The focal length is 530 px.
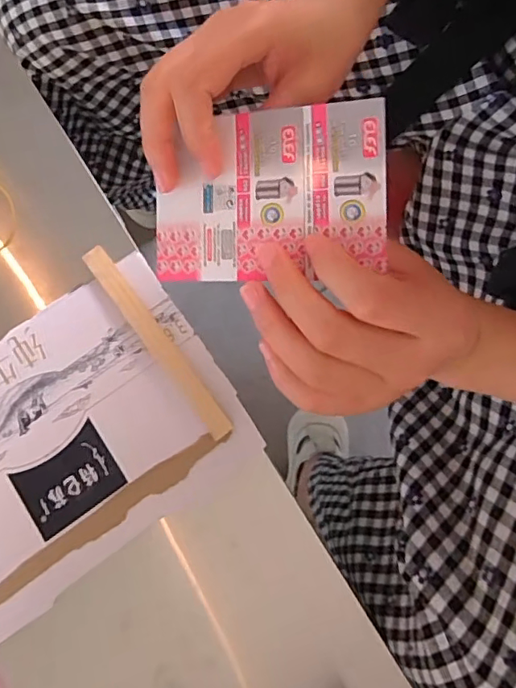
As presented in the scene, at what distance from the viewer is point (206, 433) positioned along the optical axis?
41.7cm

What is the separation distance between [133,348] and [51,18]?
26.7 centimetres

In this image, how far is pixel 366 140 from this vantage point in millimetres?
224

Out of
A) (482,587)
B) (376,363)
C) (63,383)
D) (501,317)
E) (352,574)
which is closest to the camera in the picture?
(376,363)

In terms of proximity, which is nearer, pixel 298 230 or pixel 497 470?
pixel 298 230

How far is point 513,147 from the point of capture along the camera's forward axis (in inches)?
14.85

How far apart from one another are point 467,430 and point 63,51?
42.6 centimetres

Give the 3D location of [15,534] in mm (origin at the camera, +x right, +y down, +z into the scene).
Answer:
(-179, 136, 410)

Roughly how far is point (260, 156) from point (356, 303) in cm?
8.5

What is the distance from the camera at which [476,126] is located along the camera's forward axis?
37.4cm

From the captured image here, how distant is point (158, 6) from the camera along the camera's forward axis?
369mm

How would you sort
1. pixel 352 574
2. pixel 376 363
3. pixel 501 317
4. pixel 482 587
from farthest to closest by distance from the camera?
pixel 352 574 > pixel 482 587 > pixel 501 317 > pixel 376 363

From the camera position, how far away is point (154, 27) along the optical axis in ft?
1.230

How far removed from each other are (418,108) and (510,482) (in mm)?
259

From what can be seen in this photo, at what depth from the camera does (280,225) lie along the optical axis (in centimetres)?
23.9

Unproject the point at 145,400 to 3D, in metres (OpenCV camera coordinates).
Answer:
(-0.087, 0.041, 0.417)

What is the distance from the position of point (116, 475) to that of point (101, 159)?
0.335 metres

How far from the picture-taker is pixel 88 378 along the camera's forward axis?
0.415 metres

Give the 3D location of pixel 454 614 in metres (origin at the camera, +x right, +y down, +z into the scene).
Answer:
(0.109, 0.148, 0.339)

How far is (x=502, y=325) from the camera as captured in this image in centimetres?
29.6

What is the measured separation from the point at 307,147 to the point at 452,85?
7.83 inches

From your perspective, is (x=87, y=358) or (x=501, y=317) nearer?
(x=501, y=317)
